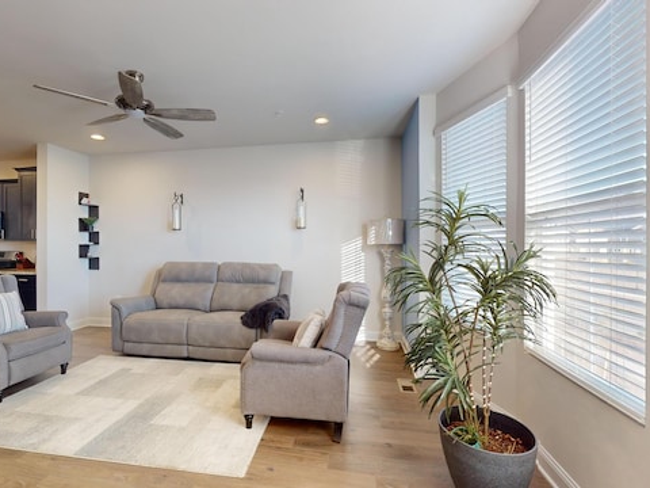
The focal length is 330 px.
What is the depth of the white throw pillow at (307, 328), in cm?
239.1
